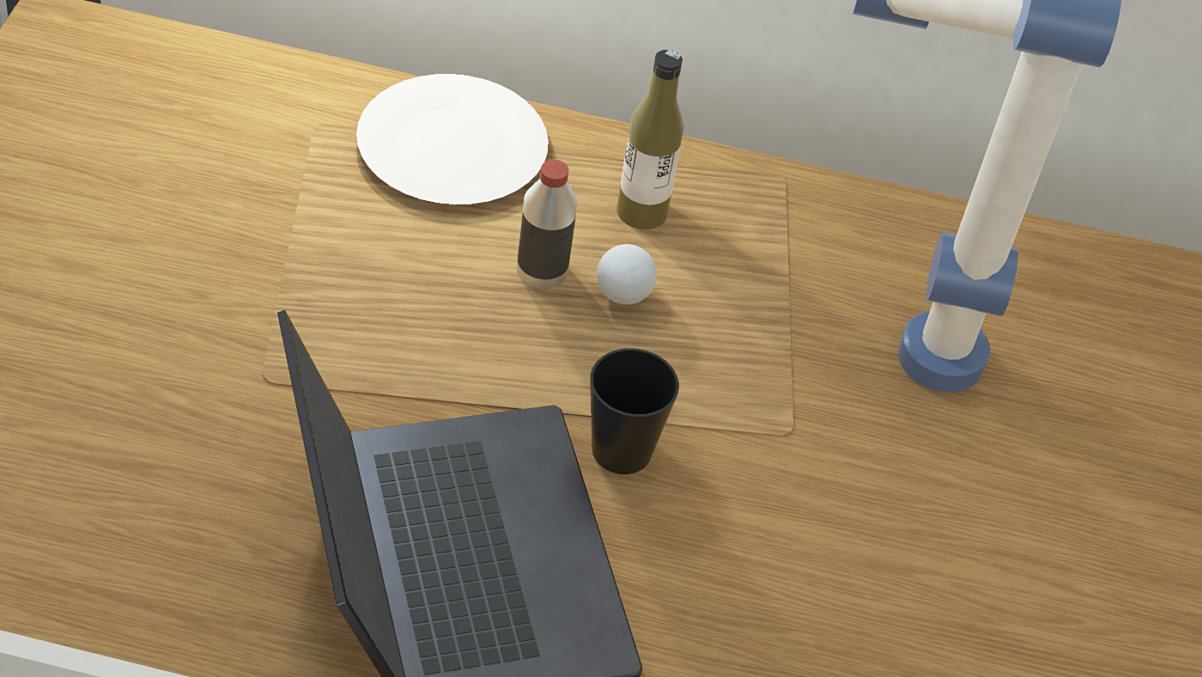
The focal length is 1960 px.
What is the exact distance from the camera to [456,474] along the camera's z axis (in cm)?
198.4

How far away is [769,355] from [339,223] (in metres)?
0.508

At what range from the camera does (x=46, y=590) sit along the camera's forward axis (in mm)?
1858

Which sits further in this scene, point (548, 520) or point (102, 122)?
point (102, 122)

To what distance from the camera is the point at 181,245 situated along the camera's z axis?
2174 mm

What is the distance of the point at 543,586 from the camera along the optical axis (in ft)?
6.253

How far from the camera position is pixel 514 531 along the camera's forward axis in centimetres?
194.6

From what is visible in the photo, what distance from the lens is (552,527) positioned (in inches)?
76.93

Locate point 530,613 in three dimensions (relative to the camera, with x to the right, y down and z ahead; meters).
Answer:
(-0.068, 0.264, 1.883)

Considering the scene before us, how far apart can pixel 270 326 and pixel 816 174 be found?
27.24 inches

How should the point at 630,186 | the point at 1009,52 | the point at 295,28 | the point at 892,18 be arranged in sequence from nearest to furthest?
the point at 892,18, the point at 630,186, the point at 1009,52, the point at 295,28

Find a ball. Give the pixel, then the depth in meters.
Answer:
(626, 274), 2.136 meters

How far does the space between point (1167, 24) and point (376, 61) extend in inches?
41.29

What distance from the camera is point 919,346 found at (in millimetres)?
2146

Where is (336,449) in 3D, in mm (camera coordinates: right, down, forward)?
(-252, 106, 1871)

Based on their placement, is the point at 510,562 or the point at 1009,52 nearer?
the point at 510,562

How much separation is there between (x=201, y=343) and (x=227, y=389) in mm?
71

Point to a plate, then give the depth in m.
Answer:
[452,139], 2.327 m

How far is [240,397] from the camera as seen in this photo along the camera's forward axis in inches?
80.30
